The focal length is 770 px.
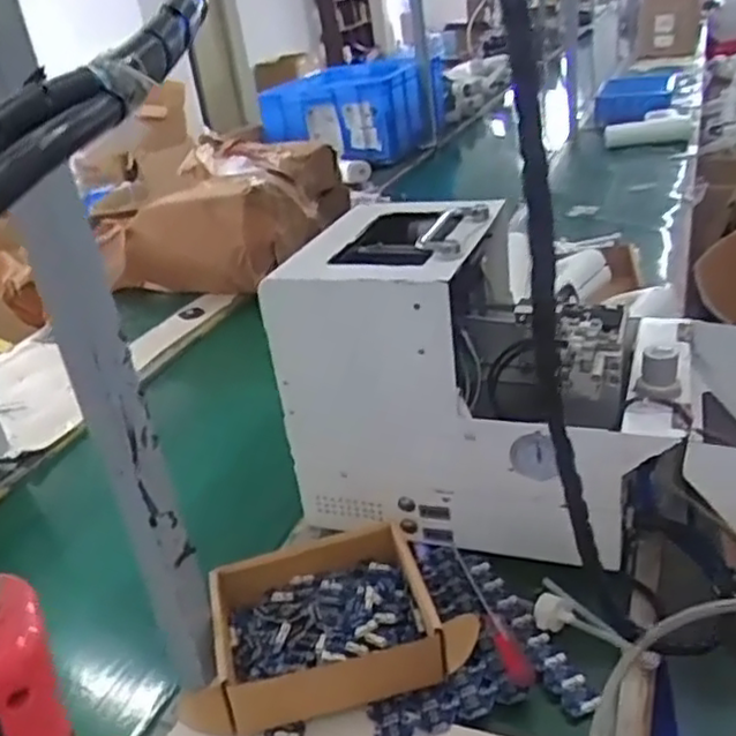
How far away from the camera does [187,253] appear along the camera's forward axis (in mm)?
1429

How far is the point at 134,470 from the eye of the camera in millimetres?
519

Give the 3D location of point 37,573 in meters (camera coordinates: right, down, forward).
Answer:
(-0.426, 0.266, 0.989)

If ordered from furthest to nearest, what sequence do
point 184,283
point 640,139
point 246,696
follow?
point 640,139, point 184,283, point 246,696

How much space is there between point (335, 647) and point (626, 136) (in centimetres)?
215.0

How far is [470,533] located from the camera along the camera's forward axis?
0.695m

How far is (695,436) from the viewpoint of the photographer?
59.0 cm

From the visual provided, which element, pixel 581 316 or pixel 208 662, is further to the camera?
pixel 581 316

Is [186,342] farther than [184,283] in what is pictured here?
No

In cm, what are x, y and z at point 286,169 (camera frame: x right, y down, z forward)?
(-16.3, -39.8, 153.4)

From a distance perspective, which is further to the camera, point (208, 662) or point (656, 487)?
point (656, 487)

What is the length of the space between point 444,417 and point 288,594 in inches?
7.91

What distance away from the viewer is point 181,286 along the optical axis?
1.511 m

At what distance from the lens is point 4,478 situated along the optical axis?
37.92 inches

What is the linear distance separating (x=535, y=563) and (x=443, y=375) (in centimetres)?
19.5

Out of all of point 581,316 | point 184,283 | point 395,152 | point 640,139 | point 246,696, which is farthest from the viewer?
point 395,152

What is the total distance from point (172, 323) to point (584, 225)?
0.932 m

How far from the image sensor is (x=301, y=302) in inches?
25.15

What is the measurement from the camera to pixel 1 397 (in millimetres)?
1165

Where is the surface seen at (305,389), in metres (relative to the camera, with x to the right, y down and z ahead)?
(-0.056, 0.019, 0.683)

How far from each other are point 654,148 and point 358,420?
1909 mm

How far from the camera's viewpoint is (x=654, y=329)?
0.771 meters

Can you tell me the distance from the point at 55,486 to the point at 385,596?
1.858 feet
